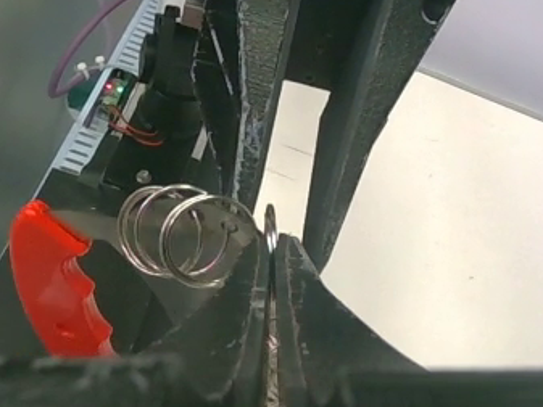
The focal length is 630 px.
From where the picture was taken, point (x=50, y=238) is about 17.7 centimetres away.
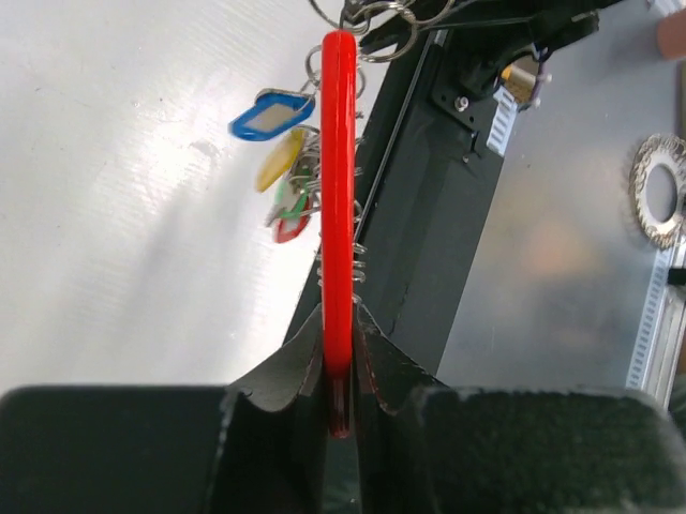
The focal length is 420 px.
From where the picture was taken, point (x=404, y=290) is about 40.5 centimetres away.
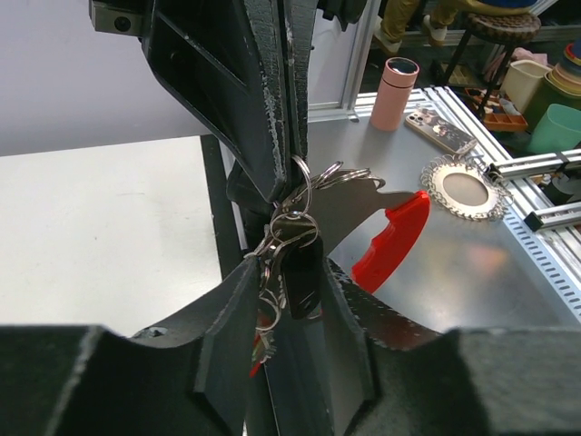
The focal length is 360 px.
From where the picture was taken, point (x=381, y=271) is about 19.6 centimetres away.
